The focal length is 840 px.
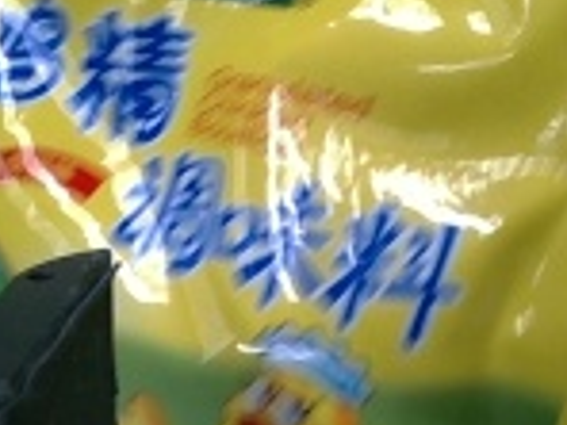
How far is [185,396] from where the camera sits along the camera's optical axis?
5.75 inches

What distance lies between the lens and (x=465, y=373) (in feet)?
0.451

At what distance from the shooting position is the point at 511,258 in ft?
0.448

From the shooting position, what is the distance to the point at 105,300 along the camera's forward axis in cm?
9.3

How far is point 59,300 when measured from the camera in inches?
3.41

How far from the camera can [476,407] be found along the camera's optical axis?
0.138 metres

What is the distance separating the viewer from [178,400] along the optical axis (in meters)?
0.146

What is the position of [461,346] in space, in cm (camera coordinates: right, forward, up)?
(2.9, 13.7, -2.2)

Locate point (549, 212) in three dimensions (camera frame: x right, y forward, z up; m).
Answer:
(0.043, 0.135, 0.000)

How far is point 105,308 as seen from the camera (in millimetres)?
93

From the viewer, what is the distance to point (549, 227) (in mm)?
134
